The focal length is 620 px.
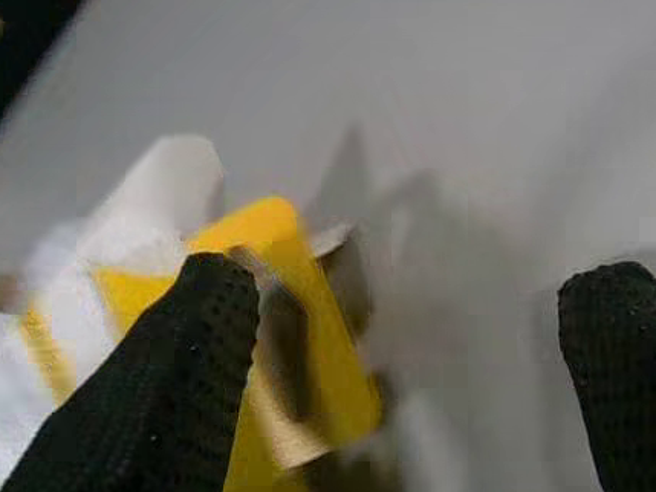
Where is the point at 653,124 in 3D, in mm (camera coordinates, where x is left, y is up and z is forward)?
(-57, 21, 106)

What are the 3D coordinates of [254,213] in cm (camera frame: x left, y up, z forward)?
(1.6, 0.7, 13.5)

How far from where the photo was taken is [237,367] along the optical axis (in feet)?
0.302

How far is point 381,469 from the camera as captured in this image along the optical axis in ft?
0.389

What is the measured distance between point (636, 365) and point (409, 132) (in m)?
0.092

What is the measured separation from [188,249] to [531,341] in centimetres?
7.3

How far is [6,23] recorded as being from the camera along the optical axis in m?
0.924

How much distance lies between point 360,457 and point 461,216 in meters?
0.053

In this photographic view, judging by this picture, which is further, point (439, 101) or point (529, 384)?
point (439, 101)

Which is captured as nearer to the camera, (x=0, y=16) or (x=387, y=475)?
(x=387, y=475)

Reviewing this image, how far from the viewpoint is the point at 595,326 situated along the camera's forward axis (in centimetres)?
8.6

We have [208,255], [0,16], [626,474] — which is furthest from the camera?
[0,16]

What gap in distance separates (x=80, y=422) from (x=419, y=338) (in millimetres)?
73

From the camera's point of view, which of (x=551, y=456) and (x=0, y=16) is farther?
(x=0, y=16)

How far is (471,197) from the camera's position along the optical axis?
0.130 meters

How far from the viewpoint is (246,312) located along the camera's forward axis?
0.100 meters

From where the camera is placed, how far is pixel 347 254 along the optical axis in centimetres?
15.1

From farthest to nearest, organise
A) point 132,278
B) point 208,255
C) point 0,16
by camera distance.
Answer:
1. point 0,16
2. point 132,278
3. point 208,255

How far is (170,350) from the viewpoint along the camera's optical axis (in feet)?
0.241

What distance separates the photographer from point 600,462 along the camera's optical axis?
8.5 cm

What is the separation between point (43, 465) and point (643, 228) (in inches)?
3.61

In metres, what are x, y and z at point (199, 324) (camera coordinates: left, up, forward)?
(0.016, -0.010, 0.080)

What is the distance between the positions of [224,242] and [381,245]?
0.036m
